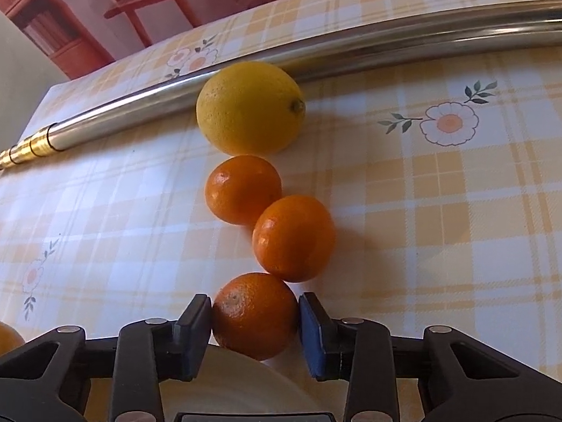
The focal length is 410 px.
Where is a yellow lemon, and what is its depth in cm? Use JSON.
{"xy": [250, 108], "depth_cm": 20.0}
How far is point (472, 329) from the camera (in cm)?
13.6
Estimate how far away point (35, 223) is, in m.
0.34
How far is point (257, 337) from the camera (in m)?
0.13
